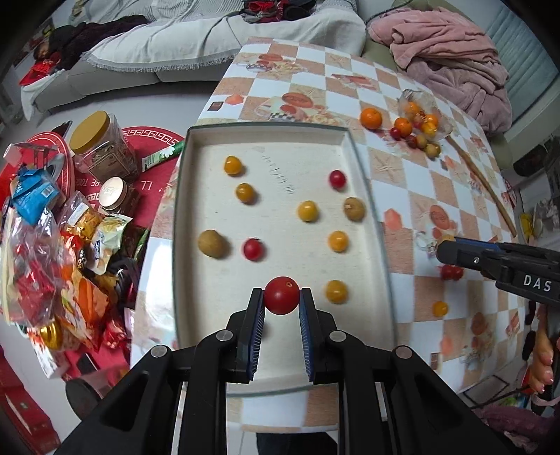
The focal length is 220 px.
Work out how far the red cherry tomato seen at 280,297 is from the camera's viewpoint.
The depth is 4.3 in.
What's the minimum gripper opening that fits around the red cherry tomato seen at 280,297?
It's about 0.8 in across.
Estimate the true distance between the white tray seen at 288,160 and the red cherry tomato seen at 280,297.
Roughly 7.9 in.
Estimate the distance between the camera and the white tray.
Its depth is about 10.4 in.
